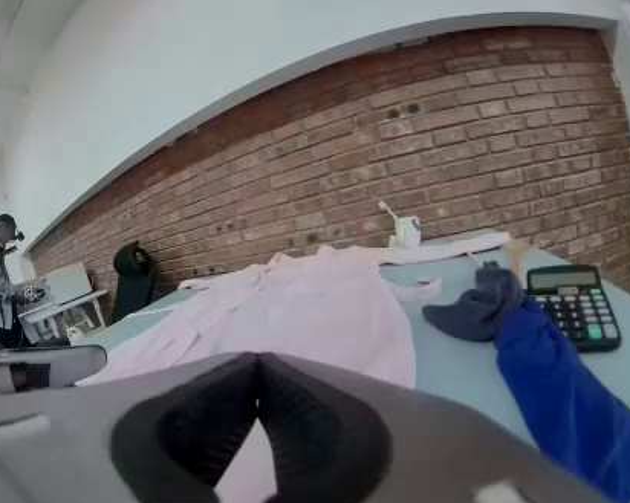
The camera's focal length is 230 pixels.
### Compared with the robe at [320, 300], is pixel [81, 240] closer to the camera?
No.

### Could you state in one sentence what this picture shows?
The picture shows a gripper's view of a tabletop holding clothing and a few small items beside a brick wall.

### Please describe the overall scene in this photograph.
A pale pink garment is spread across a light-coloured table in front of a brick wall, with a dark gripper in the foreground. A calculator, a dark blue and grey cloth item and a small white container also rest on the table. At the far left, part of a person and some white furniture can be seen in the background.

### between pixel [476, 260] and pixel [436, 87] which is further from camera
pixel [436, 87]

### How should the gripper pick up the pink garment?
It should pinch a fold or edge of the fabric gently and lift slowly so that the cloth does not snag.

